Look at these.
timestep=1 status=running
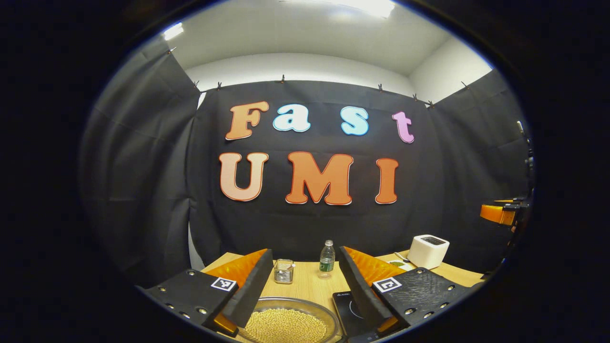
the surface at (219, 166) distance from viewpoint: 85.1 cm
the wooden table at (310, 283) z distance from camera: 48.3 cm
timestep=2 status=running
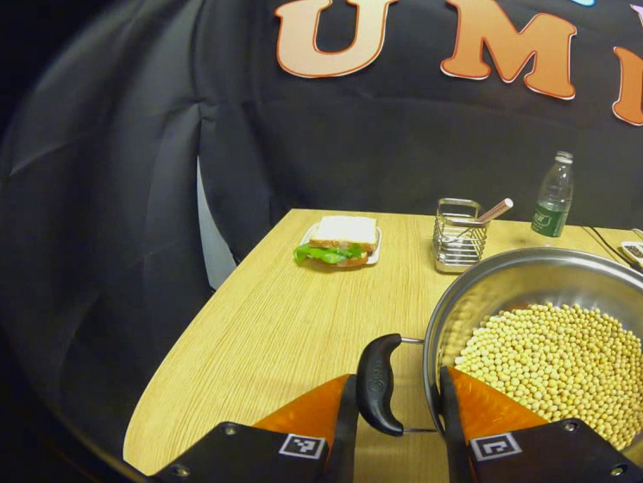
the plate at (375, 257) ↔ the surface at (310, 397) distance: 36.1 cm
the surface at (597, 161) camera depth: 43.6 cm
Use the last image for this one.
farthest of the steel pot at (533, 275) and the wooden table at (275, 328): the wooden table
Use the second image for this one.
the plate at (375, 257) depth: 45.7 cm
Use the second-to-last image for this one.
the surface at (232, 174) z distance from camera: 83.3 cm
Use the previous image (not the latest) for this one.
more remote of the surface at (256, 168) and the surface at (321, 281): the surface at (256, 168)
